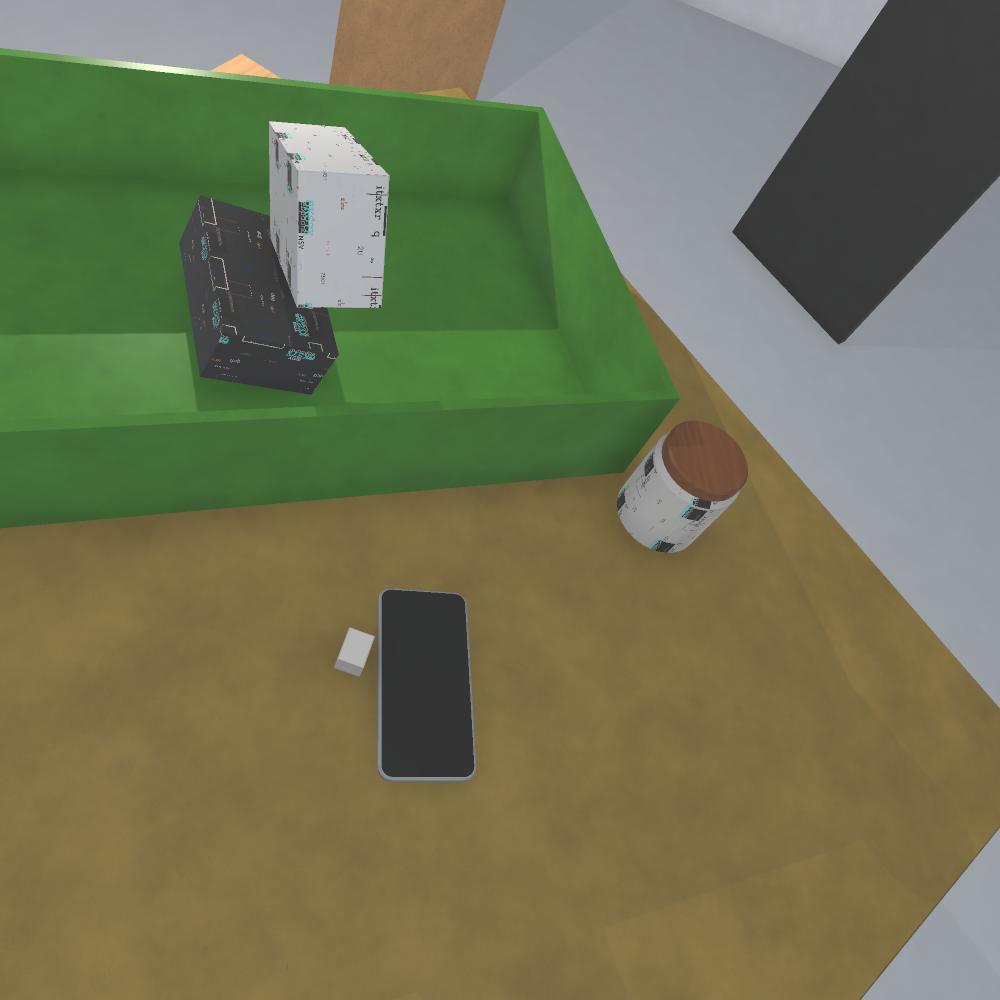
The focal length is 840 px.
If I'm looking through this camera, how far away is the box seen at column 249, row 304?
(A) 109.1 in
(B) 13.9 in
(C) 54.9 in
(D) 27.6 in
D
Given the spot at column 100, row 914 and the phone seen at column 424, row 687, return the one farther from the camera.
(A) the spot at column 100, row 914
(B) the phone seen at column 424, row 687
B
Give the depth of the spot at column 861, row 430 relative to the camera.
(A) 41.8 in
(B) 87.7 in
B
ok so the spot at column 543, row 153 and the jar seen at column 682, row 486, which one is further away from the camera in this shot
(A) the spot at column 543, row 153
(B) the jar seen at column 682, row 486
A
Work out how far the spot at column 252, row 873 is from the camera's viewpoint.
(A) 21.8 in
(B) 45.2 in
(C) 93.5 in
A
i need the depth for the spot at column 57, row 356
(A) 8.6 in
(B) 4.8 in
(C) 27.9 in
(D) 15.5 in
C
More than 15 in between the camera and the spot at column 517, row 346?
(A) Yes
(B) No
A
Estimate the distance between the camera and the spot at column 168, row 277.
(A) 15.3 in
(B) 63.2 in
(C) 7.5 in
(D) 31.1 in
D
